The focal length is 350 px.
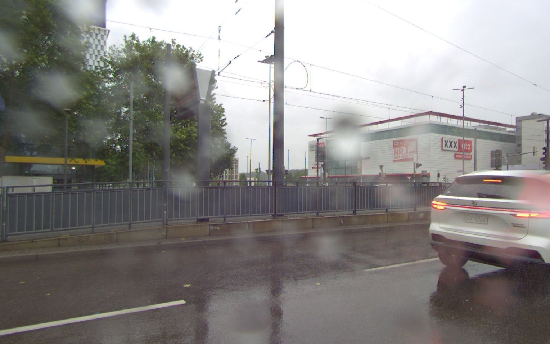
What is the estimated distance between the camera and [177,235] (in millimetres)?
7698

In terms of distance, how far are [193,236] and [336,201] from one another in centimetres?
451

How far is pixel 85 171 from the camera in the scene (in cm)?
5144

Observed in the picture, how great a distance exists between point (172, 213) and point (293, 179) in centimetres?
334

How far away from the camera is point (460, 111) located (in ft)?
162

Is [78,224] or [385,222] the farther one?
[385,222]

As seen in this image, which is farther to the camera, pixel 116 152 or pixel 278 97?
pixel 116 152

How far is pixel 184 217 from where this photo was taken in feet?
26.6

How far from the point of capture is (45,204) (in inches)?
258

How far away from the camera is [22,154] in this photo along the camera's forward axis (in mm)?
45766

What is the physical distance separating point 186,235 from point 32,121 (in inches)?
1178

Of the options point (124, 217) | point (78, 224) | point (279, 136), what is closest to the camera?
point (78, 224)

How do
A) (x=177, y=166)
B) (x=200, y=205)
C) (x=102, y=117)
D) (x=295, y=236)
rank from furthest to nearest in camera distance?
(x=177, y=166)
(x=102, y=117)
(x=295, y=236)
(x=200, y=205)

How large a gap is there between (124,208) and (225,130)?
114ft

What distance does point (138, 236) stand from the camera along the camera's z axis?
7332 mm

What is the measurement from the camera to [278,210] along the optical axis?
366 inches

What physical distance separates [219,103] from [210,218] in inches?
1318

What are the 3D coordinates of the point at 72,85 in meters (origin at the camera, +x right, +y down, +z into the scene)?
(-16.55, -6.78, 28.79)

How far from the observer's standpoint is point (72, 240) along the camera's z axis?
6659mm

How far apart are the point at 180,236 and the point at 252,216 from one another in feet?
6.60

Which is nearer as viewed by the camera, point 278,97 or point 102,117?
point 278,97

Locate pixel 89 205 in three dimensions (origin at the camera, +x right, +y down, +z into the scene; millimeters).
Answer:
(-3703, 635, 7001)

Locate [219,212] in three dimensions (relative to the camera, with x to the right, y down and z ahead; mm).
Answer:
(-1328, 938, 8515)
